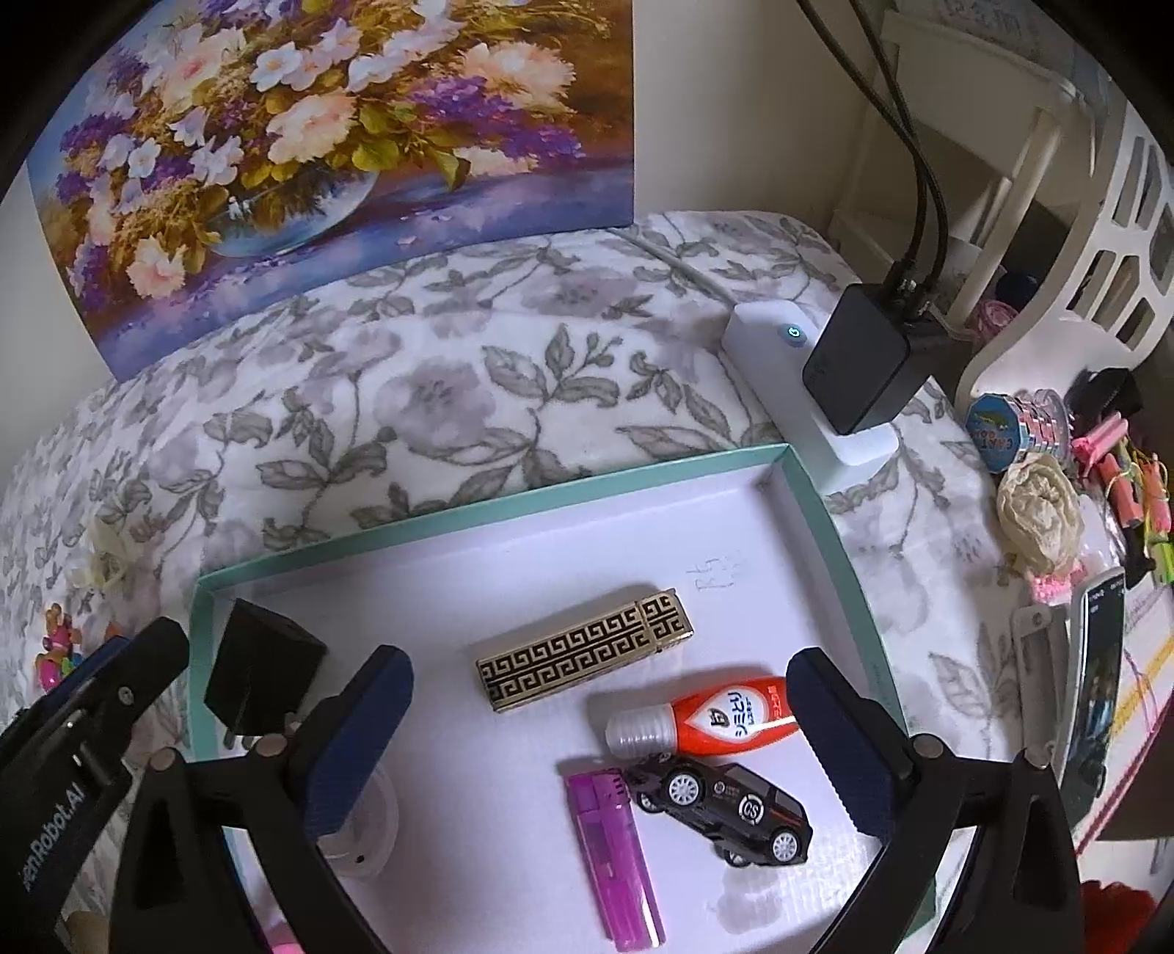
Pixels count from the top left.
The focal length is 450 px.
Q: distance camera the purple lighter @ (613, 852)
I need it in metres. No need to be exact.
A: 0.13 m
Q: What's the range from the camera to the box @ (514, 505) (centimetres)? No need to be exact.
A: 18 cm
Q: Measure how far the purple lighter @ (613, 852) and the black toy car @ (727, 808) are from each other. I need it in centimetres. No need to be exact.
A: 5 cm
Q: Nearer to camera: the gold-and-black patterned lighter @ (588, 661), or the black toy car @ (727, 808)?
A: The black toy car
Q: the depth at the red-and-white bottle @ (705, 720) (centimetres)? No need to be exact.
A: 14 cm
